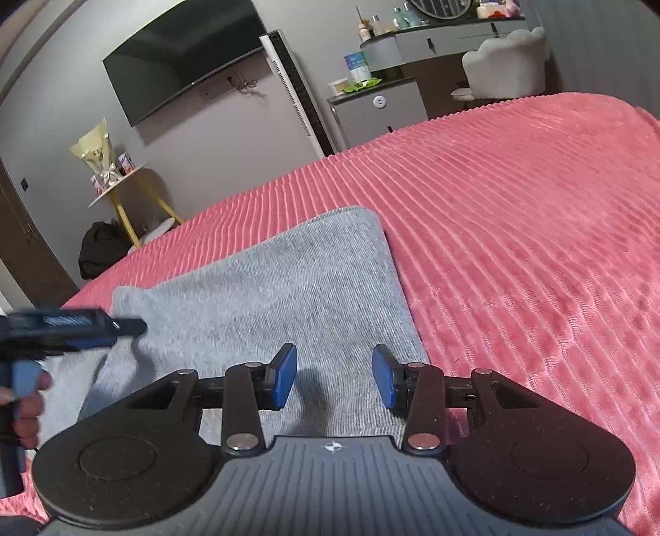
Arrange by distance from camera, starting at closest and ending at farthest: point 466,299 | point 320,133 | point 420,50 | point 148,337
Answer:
point 466,299 < point 148,337 < point 420,50 < point 320,133

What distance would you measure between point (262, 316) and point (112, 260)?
1.91 m

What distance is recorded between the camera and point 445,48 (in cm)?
104.9

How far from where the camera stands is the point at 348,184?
1.336 feet

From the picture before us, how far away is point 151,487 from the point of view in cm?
4.0

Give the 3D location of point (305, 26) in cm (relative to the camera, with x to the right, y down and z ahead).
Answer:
(-16.4, -140.4, 123.4)

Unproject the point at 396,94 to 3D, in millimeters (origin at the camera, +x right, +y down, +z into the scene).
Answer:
(275, -852, 1183)

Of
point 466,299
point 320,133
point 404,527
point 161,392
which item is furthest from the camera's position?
point 320,133

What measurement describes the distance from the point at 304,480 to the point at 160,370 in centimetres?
19.0

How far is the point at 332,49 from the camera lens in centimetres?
132.4

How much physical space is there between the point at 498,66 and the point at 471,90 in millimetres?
196

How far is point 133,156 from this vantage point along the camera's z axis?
160.0 cm

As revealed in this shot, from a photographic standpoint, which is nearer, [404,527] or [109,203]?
[404,527]

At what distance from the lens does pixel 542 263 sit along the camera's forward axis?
17.6 centimetres

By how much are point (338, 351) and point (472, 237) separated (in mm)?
145

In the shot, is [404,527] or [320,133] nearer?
[404,527]

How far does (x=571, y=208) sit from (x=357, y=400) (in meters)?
0.24

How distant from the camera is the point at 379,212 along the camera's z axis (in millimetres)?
313

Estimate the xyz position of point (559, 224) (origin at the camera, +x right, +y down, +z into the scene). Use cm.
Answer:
(18.1, -4.7, 19.7)

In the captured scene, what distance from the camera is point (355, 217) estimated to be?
0.26 meters

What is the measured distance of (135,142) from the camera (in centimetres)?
154.9

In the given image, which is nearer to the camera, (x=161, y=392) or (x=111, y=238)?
(x=161, y=392)

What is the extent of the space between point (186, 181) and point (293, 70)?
1.00m
